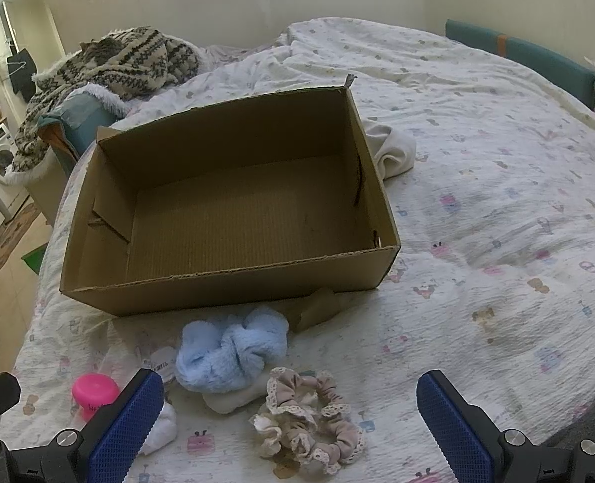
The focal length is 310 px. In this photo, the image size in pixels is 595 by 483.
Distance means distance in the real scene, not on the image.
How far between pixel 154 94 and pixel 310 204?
2.509 ft

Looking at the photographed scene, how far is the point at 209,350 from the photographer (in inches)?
7.90

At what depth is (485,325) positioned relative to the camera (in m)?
0.21

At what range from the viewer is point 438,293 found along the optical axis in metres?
0.25

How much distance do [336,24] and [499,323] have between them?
1438 millimetres

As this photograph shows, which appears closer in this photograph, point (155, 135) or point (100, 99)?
point (155, 135)

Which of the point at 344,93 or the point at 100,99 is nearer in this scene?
the point at 344,93

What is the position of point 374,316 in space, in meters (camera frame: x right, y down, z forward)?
(0.064, 0.061, 0.245)

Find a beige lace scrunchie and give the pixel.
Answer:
(309, 422)

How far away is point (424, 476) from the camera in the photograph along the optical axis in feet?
0.43

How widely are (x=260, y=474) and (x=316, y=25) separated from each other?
156.8 centimetres

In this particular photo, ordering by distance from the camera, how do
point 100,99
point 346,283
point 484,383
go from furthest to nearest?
point 100,99
point 346,283
point 484,383

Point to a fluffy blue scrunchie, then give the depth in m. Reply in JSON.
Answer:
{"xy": [229, 352], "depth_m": 0.191}

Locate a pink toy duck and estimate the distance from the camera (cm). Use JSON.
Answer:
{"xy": [95, 392], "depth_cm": 18.9}

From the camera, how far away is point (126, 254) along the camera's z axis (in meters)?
0.33

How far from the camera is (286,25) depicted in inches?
54.22

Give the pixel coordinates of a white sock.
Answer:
[159,429]

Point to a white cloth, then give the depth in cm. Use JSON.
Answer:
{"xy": [394, 150], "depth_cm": 36.2}

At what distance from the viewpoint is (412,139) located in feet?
1.25

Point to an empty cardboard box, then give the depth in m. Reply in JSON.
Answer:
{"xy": [239, 285], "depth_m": 0.228}

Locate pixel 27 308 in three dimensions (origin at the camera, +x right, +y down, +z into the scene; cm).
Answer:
(-127.6, 25.7, 100.9)

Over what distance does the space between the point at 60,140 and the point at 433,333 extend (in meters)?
0.72

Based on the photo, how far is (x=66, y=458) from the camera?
4.5 cm
